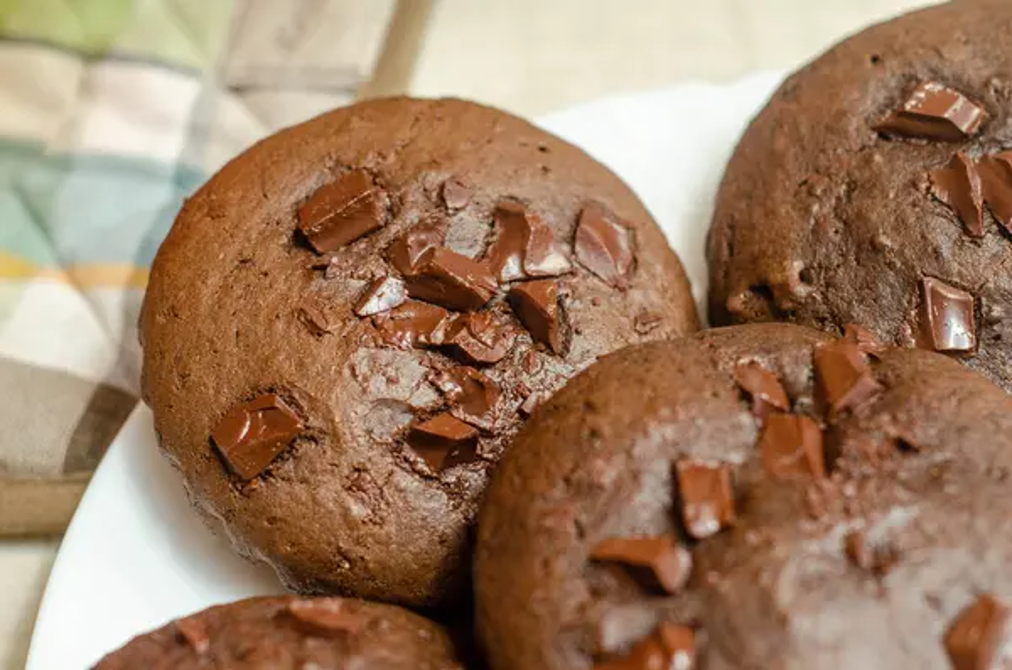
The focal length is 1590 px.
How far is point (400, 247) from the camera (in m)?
0.22
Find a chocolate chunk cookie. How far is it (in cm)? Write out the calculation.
Position in the image: (388, 331)
Edges: (191, 498), (591, 159)
Size in the image = sqrt((591 - 191)**2 + (498 - 159)**2) = 524 px
Actual size ~ 7.3 cm
Depth = focal length * actual size / size in the image = 1590 * 7.3 / 524 = 22.2 cm
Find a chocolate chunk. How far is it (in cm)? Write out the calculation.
Position in the image: (935, 115)
Edges: (876, 127), (984, 113)
Size in the image = sqrt((984 - 876)**2 + (127 - 113)**2) = 109 px
Actual size ~ 1.5 cm
Depth = focal length * actual size / size in the image = 1590 * 1.5 / 109 = 21.9 cm
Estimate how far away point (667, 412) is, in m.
0.20
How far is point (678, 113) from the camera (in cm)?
27.7
